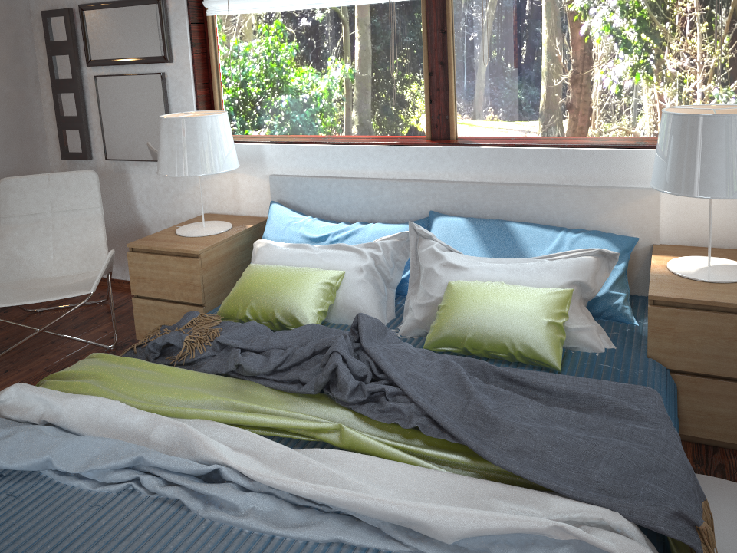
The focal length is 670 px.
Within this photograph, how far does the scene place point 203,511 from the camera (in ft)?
5.65

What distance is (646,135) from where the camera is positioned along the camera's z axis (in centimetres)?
282

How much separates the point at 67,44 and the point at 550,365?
321cm

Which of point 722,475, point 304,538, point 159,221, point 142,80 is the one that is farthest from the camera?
point 159,221

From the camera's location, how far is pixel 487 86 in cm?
302

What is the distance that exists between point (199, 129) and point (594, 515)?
2.33m

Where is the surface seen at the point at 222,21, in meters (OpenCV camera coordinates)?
(-0.80, -1.38, 3.48)

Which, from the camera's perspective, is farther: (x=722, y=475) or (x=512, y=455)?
(x=722, y=475)

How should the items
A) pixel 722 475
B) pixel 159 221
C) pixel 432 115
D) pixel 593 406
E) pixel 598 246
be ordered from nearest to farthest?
1. pixel 593 406
2. pixel 722 475
3. pixel 598 246
4. pixel 432 115
5. pixel 159 221

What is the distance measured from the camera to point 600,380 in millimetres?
2009

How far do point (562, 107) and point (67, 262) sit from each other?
263 centimetres

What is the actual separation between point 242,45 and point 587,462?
275 centimetres

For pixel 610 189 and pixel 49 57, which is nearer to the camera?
pixel 610 189

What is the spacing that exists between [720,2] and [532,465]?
2033 mm

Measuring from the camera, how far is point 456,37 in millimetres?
3000

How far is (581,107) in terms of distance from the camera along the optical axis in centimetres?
289

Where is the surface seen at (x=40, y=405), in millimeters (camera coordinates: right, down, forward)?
(-976, 375, 2084)

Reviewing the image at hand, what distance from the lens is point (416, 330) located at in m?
2.58

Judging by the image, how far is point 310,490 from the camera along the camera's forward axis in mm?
1647

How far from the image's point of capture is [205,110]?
11.9ft

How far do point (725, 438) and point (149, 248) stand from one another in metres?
2.43

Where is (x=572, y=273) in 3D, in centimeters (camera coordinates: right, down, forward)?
(75, -2, 249)

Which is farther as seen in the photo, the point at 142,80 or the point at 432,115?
the point at 142,80
